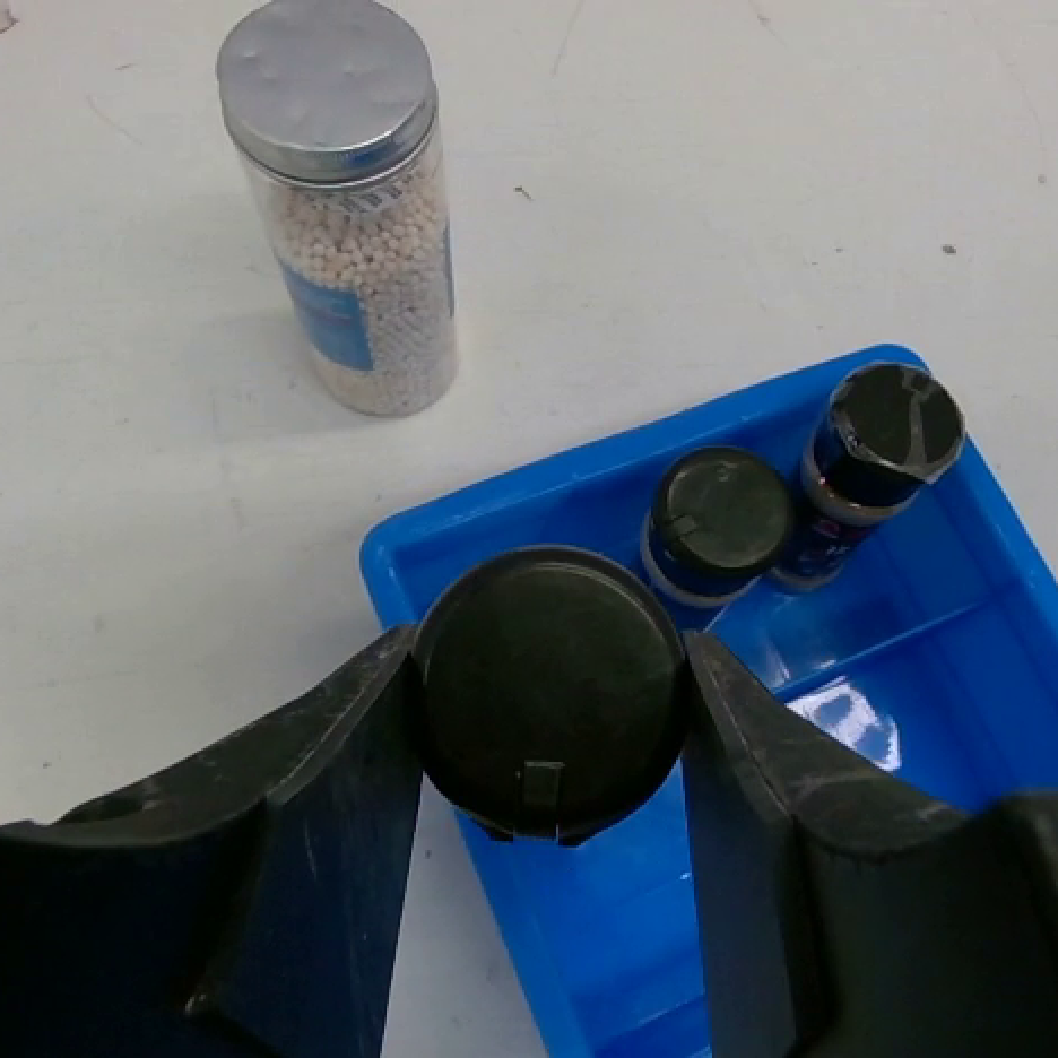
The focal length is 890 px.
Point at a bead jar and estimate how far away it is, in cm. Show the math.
Position in the image: (344, 215)
Endpoints: (262, 221), (443, 191)
Apparent size = √((443 − 262)² + (221 − 191)²) = 183 px
Actual size ≈ 5.5 cm
Distance = focal length × actual size / apparent size = 890 × 5.5 / 183 = 26.7 cm
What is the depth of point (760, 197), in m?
0.426
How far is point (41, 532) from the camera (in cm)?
33.9
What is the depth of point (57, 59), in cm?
41.6
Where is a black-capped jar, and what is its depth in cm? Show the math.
Position in the image: (548, 690)
Endpoints: (538, 547), (570, 842)
Apparent size = √((570 − 538)² + (842 − 547)²) = 297 px
Actual size ≈ 4.2 cm
Distance = focal length × actual size / apparent size = 890 × 4.2 / 297 = 12.6 cm
